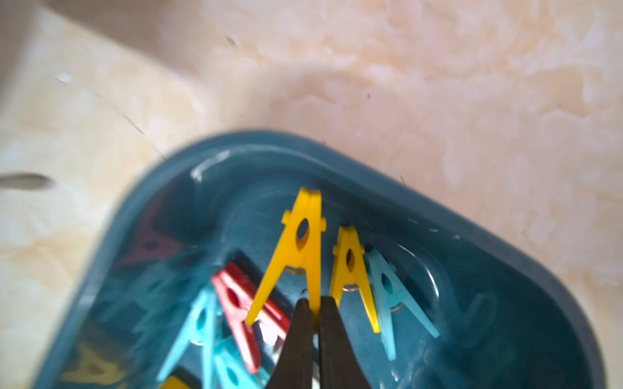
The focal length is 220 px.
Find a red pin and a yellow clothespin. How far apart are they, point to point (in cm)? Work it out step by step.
Red pin: at (234, 288), depth ~ 11.9 cm
Yellow clothespin: at (349, 272), depth ~ 11.7 cm
Gap across the image ~ 6.3 cm
Depth gap = 11.9 - 11.7 = 0.2 cm
Straight-line distance = sqrt(gap across the image**2 + depth gap**2) = sqrt(6.3**2 + 0.2**2) = 6.3 cm
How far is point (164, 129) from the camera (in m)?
0.130
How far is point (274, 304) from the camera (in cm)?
12.8
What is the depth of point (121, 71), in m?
0.130
